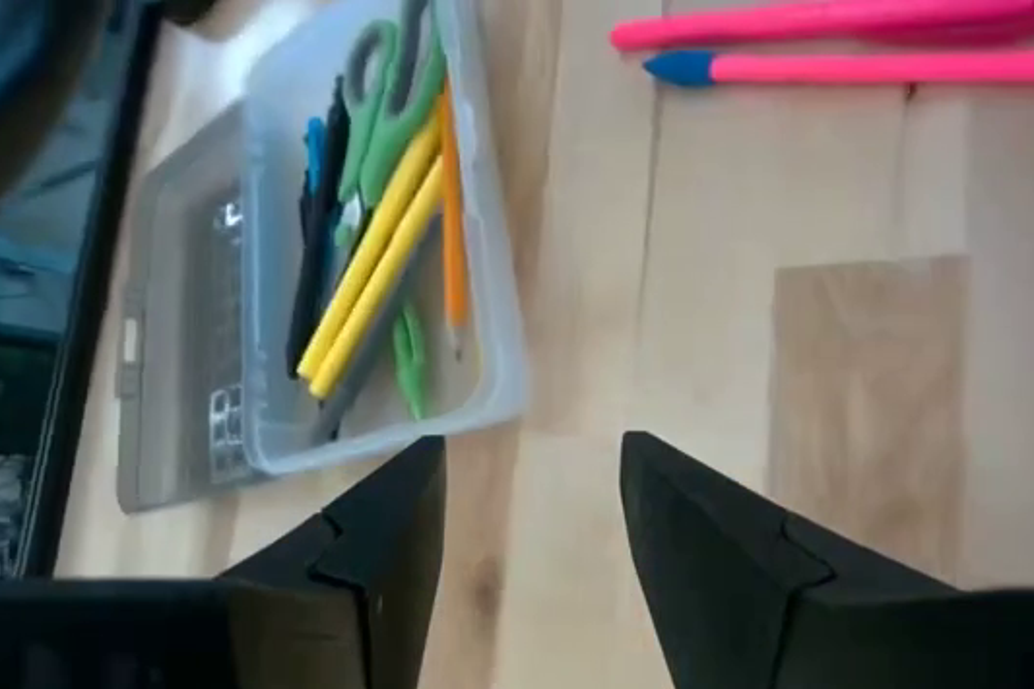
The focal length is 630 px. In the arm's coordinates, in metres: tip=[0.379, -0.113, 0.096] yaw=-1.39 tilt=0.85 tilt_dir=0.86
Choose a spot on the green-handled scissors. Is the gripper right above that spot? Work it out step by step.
Green-handled scissors: pixel (388, 78)
Where the gripper would land: (712, 492)
Gap right in the picture ≈ -0.110 m
Gap up in the picture ≈ 0.181 m
Picture right, in the arm's axes = (cos(yaw), sin(yaw)) = (cos(-1.39), sin(-1.39)) = (0.180, -0.984)
Picture up, in the arm's axes = (-sin(yaw), cos(yaw)) = (0.984, 0.180)
Move = gap right * picture right + gap up * picture up = -0.110 * (0.180, -0.984) + 0.181 * (0.984, 0.180) = (0.158, 0.141) m
New position = tip + move = (0.379, -0.113) + (0.158, 0.141) = (0.537, 0.028) m
Distance to move = sqrt(0.158^2 + 0.141^2) = 0.212 m
Lined up (within 0.02 m)? 0.212 >= 0.02, so no
